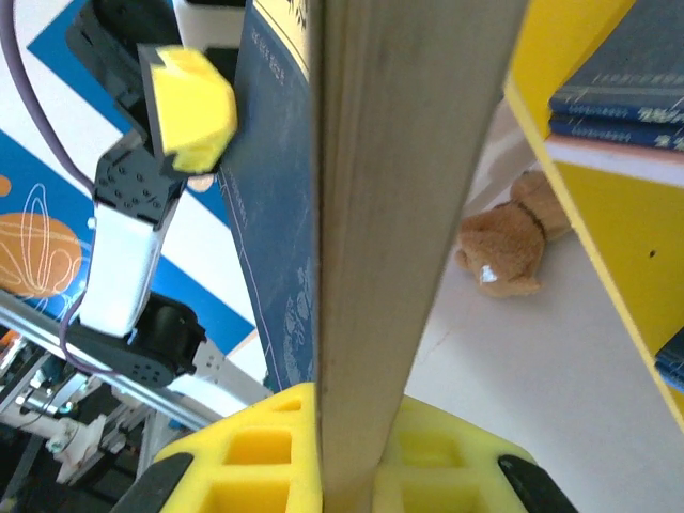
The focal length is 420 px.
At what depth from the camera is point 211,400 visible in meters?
0.563

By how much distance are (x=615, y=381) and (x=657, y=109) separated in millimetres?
453

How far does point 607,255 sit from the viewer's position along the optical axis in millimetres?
287

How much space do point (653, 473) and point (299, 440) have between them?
533 mm

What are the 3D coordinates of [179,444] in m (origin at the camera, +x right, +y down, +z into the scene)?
(-0.025, 0.030, 0.066)

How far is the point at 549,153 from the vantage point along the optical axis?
23.7 centimetres

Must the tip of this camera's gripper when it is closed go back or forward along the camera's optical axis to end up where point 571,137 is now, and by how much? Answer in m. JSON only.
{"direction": "forward", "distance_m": 0.127}

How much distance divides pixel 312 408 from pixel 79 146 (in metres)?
0.778

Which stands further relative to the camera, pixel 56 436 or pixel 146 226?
pixel 56 436

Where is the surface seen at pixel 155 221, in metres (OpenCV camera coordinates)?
(-0.158, -0.030, 0.358)

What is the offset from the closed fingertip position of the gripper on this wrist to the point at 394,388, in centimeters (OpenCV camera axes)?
(0.6, -1.7, -4.1)

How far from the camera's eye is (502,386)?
0.603 metres

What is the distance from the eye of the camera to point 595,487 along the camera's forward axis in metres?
0.457

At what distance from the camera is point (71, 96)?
26.06 inches

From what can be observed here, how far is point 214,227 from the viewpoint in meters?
0.812

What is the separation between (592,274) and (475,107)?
27.34 inches

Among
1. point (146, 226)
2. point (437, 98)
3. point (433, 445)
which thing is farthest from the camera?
point (146, 226)

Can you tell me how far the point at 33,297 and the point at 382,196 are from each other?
2.990 ft

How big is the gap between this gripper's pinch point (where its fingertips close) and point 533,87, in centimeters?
20.3

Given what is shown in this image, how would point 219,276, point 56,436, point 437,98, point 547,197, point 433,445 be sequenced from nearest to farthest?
point 437,98 < point 433,445 < point 547,197 < point 219,276 < point 56,436

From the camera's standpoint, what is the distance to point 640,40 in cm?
20.1

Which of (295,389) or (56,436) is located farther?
(56,436)

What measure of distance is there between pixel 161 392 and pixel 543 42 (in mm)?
843

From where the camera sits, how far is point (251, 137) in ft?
0.524

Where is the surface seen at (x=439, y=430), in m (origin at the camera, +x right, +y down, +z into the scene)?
(0.017, 0.030, 0.071)

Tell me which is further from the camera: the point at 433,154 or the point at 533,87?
the point at 533,87

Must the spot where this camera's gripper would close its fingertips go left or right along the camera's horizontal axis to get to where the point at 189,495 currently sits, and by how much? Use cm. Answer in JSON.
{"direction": "left", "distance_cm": 2.2}
